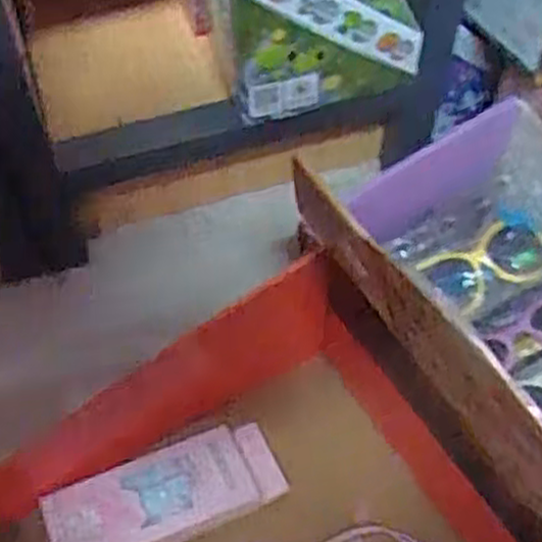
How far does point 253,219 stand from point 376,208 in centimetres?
10.1

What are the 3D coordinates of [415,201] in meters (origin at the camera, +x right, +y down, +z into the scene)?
(0.107, -0.052, 0.614)

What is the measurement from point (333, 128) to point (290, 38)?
0.13m

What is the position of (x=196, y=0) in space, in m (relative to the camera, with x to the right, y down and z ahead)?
(-0.058, -0.211, 0.632)

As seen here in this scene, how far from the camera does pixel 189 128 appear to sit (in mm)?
599

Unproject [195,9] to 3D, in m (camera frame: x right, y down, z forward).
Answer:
(-0.059, -0.205, 0.637)

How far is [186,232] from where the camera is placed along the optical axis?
0.65 m

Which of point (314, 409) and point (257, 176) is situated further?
point (257, 176)

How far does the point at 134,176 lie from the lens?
0.64 metres

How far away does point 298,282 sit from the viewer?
0.56 metres

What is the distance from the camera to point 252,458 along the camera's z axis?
56.1 cm

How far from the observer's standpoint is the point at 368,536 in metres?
0.56

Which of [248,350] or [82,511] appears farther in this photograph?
[248,350]

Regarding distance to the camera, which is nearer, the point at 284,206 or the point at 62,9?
the point at 284,206

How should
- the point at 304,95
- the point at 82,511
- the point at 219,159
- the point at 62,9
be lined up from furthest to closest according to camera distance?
the point at 62,9 > the point at 219,159 > the point at 304,95 > the point at 82,511

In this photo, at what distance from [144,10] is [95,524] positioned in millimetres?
387

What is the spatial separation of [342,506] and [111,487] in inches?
6.24

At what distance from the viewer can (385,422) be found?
582 millimetres

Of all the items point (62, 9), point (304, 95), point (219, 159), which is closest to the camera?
point (304, 95)

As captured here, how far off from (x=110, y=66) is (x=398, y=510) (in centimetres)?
41.0

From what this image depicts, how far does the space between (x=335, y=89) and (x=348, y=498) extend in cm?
29.0

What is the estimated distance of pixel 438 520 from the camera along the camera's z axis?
1.838 feet

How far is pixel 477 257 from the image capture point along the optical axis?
1.899 ft
